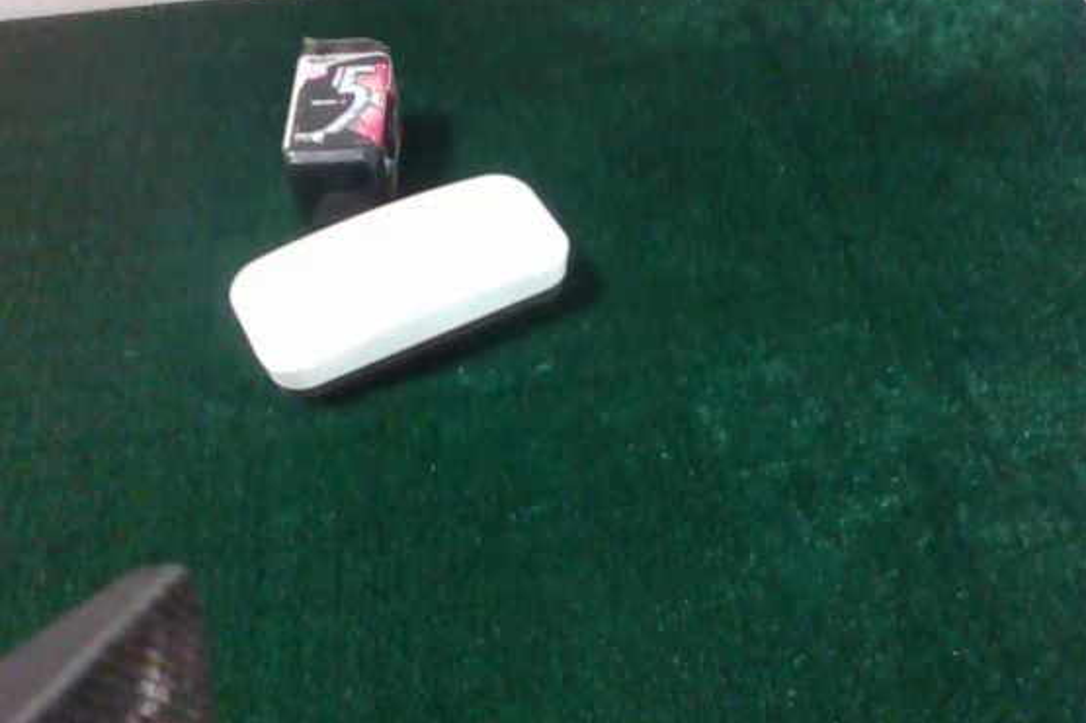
> After a horizontal flip (left swapped with right), which half of the image would the small black box at column 340, row 139 be in, left or right?
Right.
> Which way does the small black box at column 340, row 139 travel if it's shoved inward, toward the photo's middle, right or left?
Right.
> If the camera wanted to lean toward the green cloth at column 774, row 518, which way would it lean, right or left?
Right.
